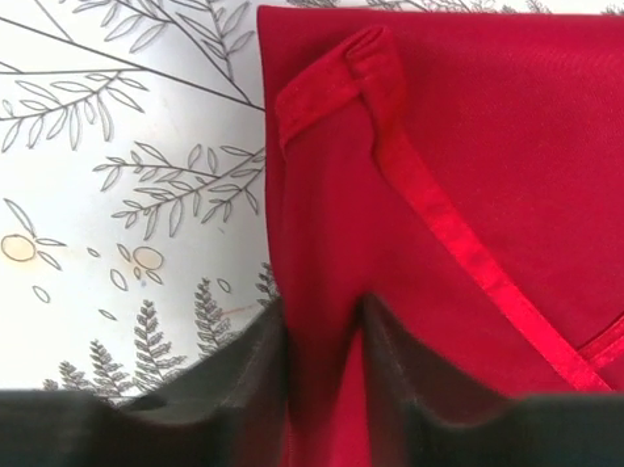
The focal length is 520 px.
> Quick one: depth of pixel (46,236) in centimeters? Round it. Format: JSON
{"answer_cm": 14}
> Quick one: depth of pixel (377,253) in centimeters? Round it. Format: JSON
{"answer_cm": 14}
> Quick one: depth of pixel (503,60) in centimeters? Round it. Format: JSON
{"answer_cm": 13}
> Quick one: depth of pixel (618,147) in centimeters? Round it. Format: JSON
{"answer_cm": 14}
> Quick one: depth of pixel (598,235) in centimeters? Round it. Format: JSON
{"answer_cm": 15}
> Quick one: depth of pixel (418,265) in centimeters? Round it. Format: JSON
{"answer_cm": 15}
